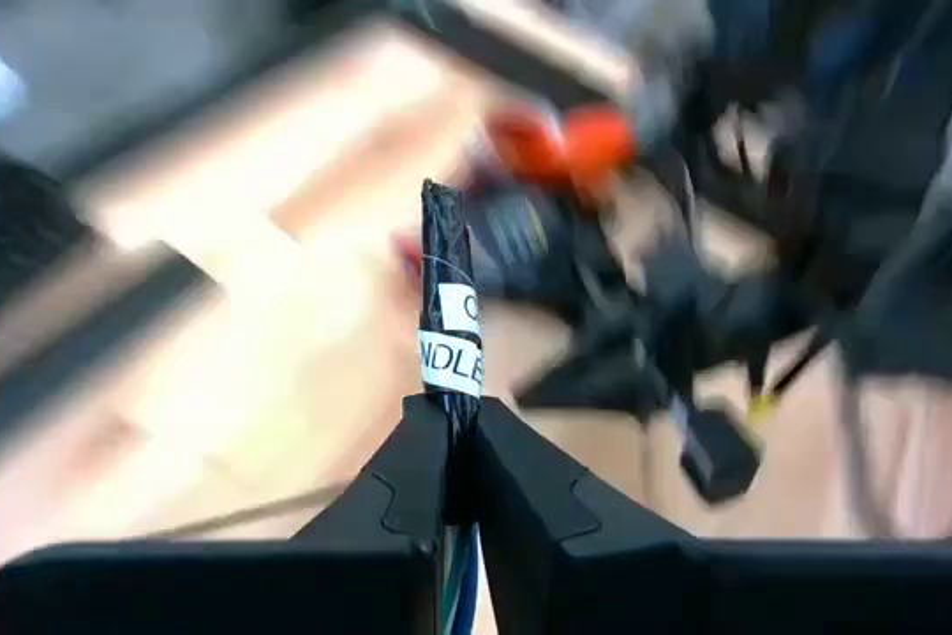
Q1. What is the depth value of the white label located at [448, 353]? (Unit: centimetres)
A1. Maybe 10.2 centimetres.

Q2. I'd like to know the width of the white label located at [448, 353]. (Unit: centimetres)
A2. I'd say 1.1 centimetres.

